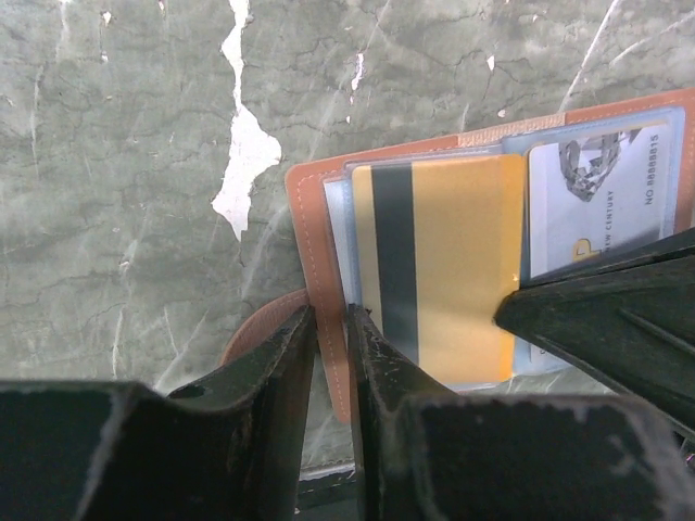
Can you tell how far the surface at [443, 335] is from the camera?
155 millimetres.

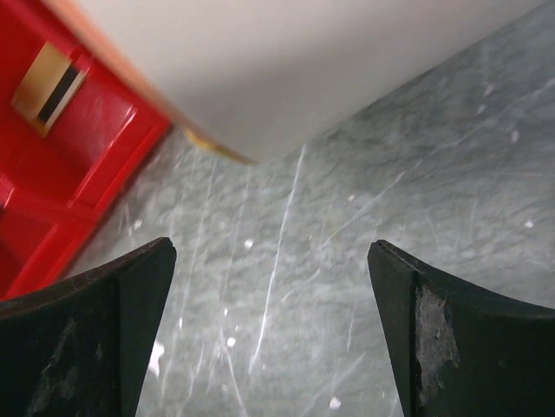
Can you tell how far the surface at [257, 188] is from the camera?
298 millimetres.

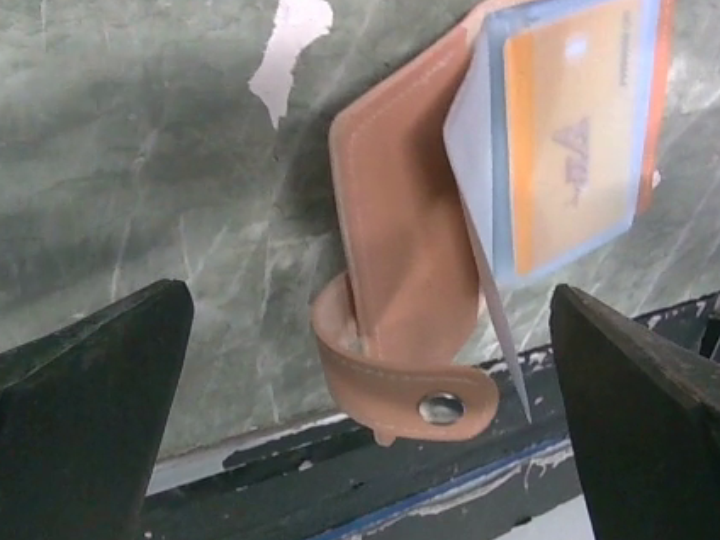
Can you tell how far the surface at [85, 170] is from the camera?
150 millimetres.

